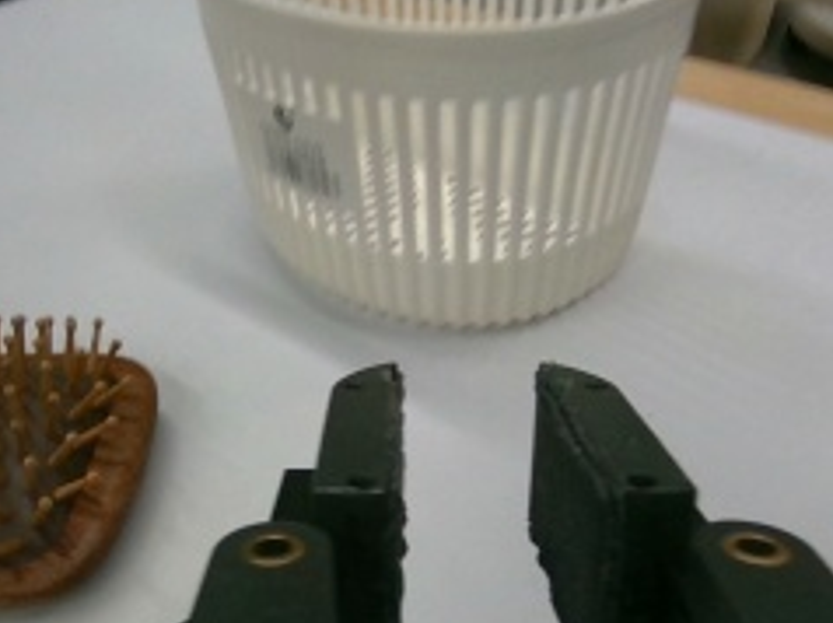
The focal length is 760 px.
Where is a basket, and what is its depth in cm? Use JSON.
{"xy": [446, 89], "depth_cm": 18.7}
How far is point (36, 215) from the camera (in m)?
0.32
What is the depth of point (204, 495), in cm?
21.0
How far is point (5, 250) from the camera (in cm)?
29.8
